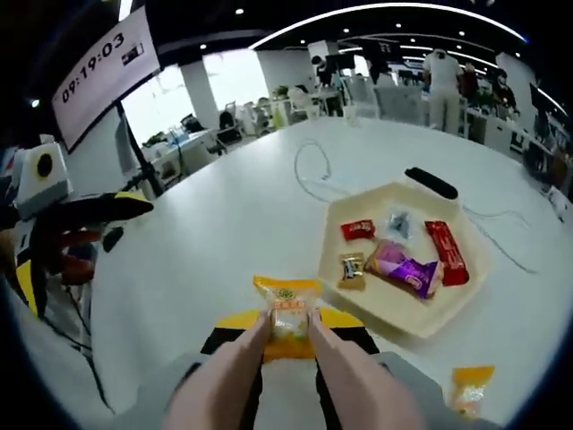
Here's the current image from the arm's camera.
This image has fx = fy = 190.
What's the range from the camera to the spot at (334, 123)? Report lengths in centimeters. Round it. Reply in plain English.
The spot at (334, 123) is at a depth of 75 cm.
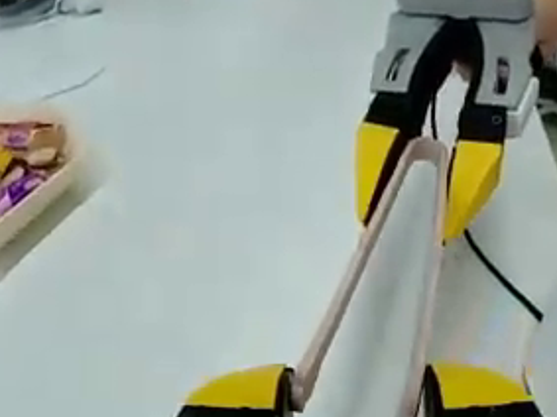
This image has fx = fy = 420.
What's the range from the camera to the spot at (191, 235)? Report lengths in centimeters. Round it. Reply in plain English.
The spot at (191, 235) is at a depth of 28 cm.
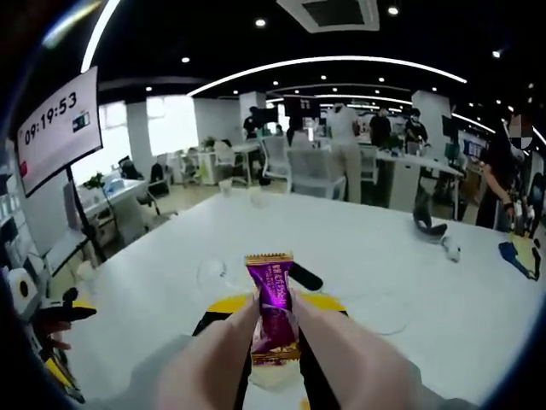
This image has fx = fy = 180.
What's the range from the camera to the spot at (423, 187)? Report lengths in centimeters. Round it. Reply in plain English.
The spot at (423, 187) is at a depth of 271 cm.
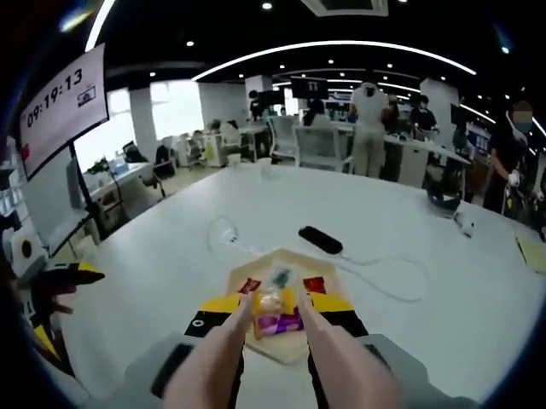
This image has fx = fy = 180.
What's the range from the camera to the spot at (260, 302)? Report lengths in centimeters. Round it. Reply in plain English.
The spot at (260, 302) is at a depth of 26 cm.
